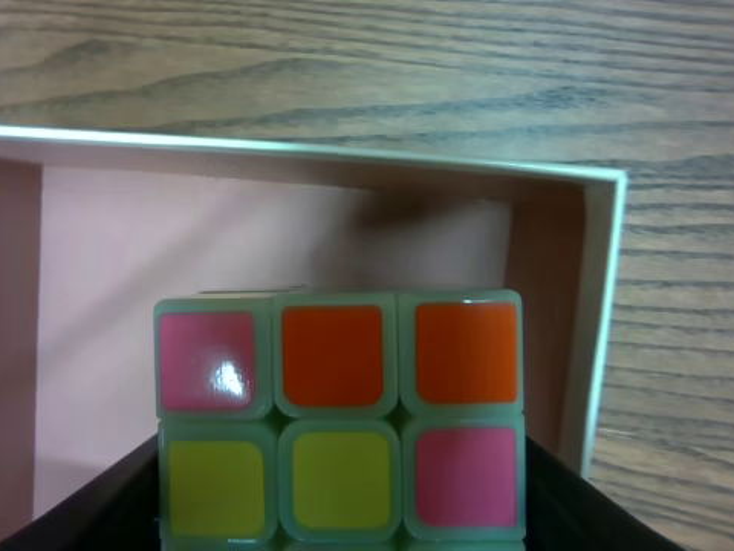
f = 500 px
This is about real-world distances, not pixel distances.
the spot at pixel (x=55, y=250)–the spot at pixel (x=676, y=286) distance: 24 centimeters.
the spot at pixel (x=227, y=35) depth from viewpoint: 18 centimeters.
dist the spot at pixel (x=292, y=84) to the spot at pixel (x=662, y=458): 19 centimeters.
the spot at pixel (x=676, y=286) z distance from camera: 18 centimeters.
the spot at pixel (x=662, y=458) observed depth: 18 centimeters.
sensor-to-spot at pixel (x=34, y=133) distance: 11 centimeters.
nearest pick (the spot at pixel (x=485, y=462), the spot at pixel (x=55, y=250)): The spot at pixel (x=485, y=462).
Distance (the spot at pixel (x=227, y=35), the spot at pixel (x=34, y=133)): 10 centimeters.
